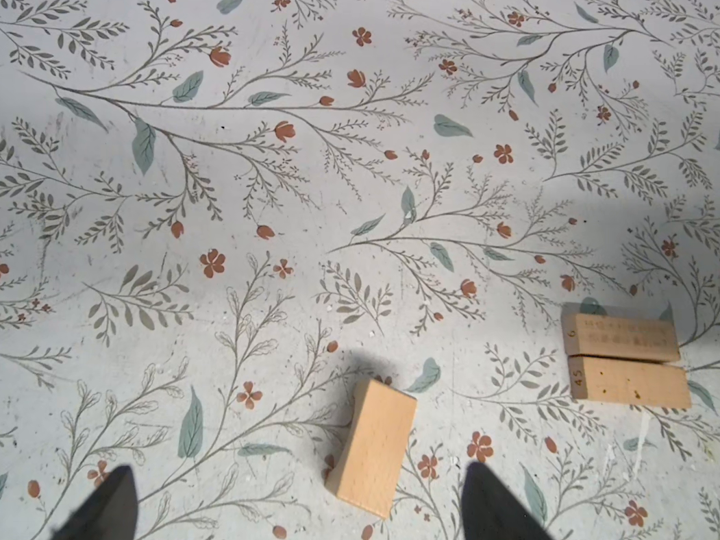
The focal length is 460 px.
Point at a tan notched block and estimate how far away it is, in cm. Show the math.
Pixel: (606, 379)
Endpoints: (570, 376), (688, 388)
Size in pixels = √((688 - 570)² + (388 - 376)²) = 119 px
Physical size ≈ 7.9 cm
Distance = focal length · physical size / size in pixels = 460 · 7.9 / 119 = 30.5 cm
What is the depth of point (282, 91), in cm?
34.8
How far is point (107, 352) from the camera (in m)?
0.27
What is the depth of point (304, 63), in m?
0.36
